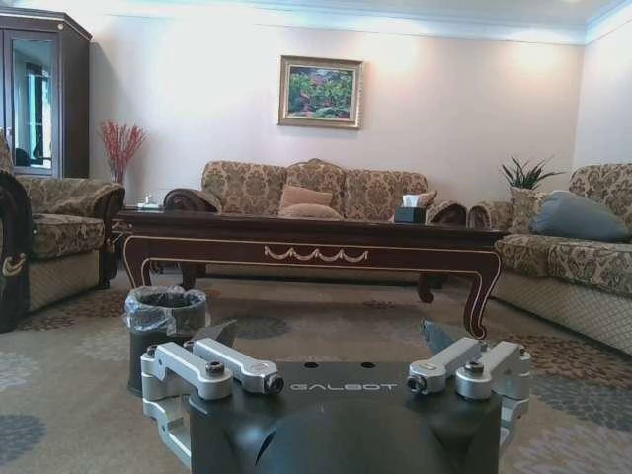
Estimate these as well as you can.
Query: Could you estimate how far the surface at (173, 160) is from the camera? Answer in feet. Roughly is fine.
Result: 12 ft
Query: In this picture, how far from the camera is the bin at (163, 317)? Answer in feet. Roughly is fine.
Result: 3 ft
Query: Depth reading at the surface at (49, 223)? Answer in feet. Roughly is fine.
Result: 6 ft
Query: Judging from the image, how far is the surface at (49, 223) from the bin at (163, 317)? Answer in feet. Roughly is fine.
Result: 3 ft
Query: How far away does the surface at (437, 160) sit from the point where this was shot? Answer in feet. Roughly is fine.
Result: 12 ft
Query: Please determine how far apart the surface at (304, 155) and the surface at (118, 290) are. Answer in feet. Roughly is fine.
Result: 7 ft
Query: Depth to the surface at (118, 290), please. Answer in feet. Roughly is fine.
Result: 8 ft
